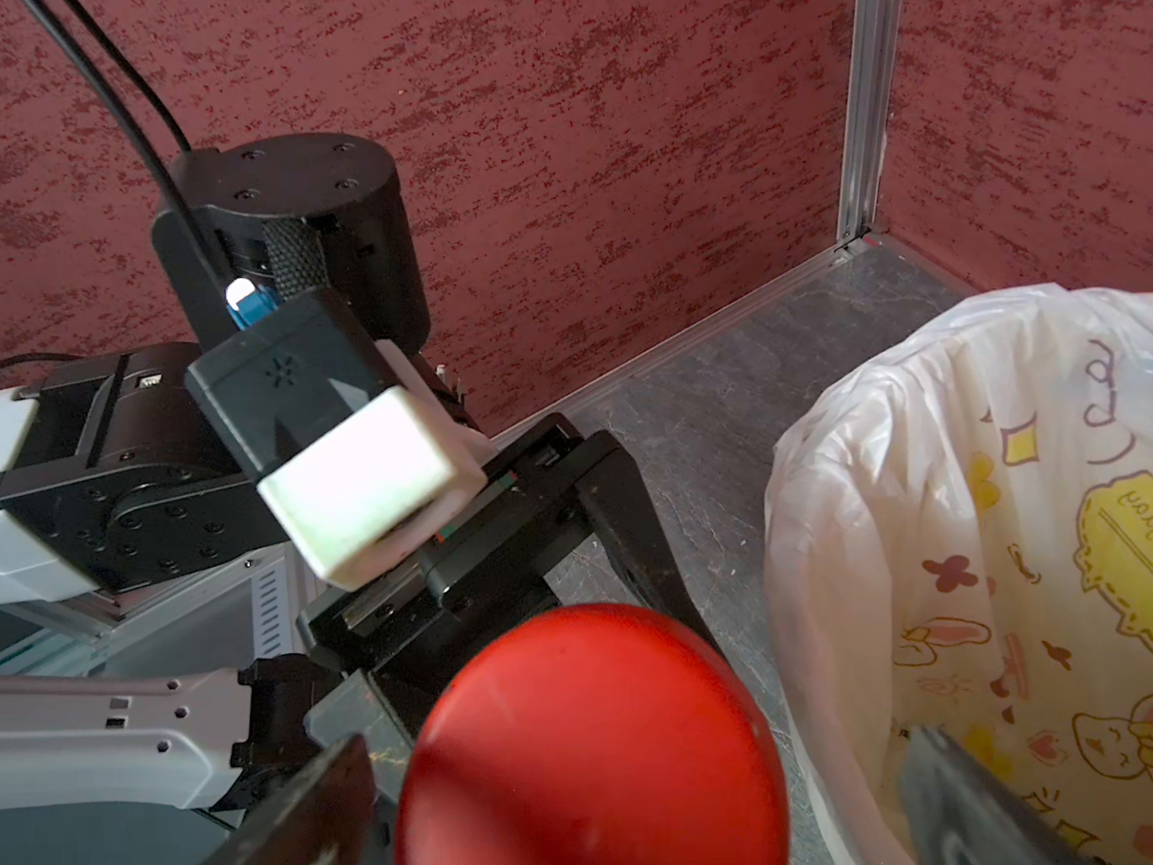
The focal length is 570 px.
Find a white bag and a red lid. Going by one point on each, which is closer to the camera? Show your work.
White bag: pixel (1104, 559), depth ≈ 26.9 cm
Red lid: pixel (594, 798), depth ≈ 8.9 cm
Depths: 8.9 < 26.9
Answer: red lid
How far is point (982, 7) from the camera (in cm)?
51.3
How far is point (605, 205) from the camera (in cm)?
60.4
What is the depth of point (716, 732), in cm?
9.2
